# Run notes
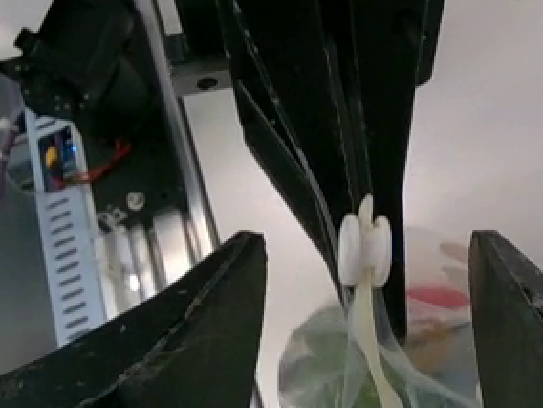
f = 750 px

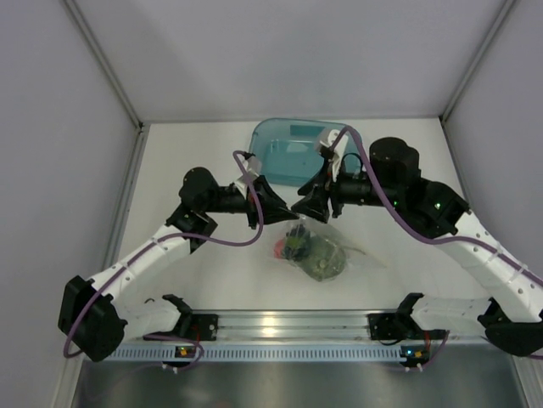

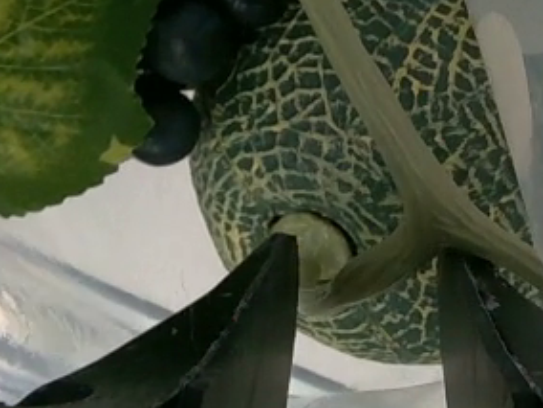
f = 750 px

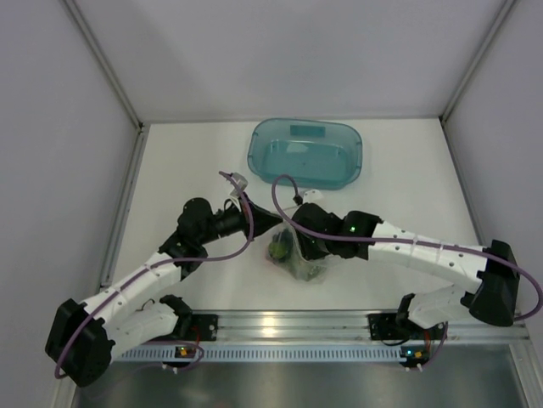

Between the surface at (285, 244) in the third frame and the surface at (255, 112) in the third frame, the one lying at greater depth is the surface at (255, 112) in the third frame.
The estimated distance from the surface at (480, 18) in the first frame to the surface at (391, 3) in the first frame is 0.43 meters.
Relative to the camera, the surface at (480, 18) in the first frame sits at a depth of 0.56 meters.
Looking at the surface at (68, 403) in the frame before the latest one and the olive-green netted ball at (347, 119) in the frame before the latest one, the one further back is the olive-green netted ball at (347, 119) in the frame before the latest one.
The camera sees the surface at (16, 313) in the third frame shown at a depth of 0.34 meters.
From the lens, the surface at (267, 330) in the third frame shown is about 0.11 meters away.
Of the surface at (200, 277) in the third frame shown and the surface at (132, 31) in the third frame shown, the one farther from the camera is the surface at (200, 277) in the third frame shown.
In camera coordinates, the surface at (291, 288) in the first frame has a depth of 0.54 meters.
